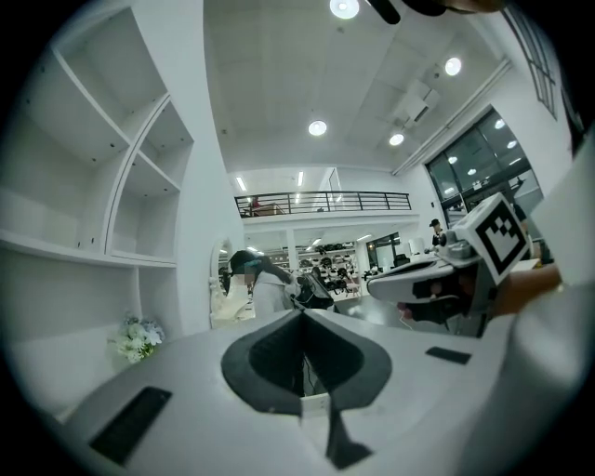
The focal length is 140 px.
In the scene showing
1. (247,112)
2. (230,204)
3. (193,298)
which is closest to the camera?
(193,298)

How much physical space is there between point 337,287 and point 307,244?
2008 millimetres

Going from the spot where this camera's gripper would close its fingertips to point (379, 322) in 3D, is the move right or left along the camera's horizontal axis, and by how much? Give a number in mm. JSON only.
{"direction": "right", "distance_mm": 1462}

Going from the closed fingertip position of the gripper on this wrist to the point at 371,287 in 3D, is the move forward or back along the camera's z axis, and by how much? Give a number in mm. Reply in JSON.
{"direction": "forward", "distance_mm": 55}

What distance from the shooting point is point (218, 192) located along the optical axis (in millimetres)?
1380

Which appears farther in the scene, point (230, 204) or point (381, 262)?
point (381, 262)

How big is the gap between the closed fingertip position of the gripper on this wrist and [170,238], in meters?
0.608

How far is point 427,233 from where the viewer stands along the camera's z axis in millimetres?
4199

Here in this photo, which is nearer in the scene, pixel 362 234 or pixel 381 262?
pixel 362 234

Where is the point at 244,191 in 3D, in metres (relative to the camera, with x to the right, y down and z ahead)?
(-2.487, -2.103, 5.852)

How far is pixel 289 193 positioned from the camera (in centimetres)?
464.0

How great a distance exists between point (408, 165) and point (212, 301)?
738.7 cm

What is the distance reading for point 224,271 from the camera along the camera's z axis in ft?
4.861

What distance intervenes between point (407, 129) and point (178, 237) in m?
6.703

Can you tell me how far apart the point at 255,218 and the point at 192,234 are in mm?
3391

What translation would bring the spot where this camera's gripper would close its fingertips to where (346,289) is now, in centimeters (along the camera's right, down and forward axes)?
(148.0, 160.1, 414.0)

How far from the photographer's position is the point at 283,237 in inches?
190.32

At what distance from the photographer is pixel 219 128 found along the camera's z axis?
3488 millimetres

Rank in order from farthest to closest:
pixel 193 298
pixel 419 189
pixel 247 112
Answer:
pixel 419 189 > pixel 247 112 > pixel 193 298

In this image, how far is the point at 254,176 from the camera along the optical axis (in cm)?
522.8

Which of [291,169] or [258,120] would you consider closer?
[258,120]

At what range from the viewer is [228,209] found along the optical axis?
1.693 meters

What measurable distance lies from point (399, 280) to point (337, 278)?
4.437 meters

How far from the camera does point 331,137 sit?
14.291 feet

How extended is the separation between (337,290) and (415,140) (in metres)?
6.507

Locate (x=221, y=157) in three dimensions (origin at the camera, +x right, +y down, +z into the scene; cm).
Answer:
(-97.5, -100.9, 145.4)

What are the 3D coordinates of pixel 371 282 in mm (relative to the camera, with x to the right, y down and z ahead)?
(92, 57, 166)
